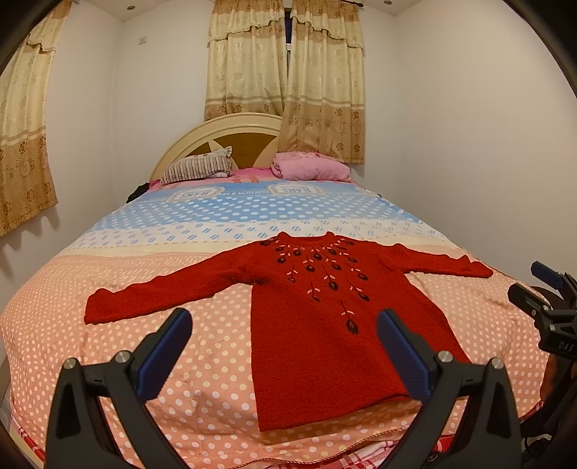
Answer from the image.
1. How far is point <143, 98> from where the picture was taken?
145 centimetres
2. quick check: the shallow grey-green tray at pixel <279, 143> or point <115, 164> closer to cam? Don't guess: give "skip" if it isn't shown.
skip
3. How far does the camera sit from the striped pillow? Don't guess: give "skip" if it isn't shown.
156 centimetres
4. Give the pixel coordinates of the bed. Don't guess: give "skip" if it isn't shown.
<207, 355>
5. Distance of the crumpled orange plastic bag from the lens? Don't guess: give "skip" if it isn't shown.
skip
6. distance camera the small red knitted sweater at pixel <325, 325>
Don't guess: give "skip" if it isn't shown.
33 centimetres
7. Is the pink pillow further back in the scene than point <255, 124>? Yes or no? Don't guess: give "skip" if it isn't shown.
No
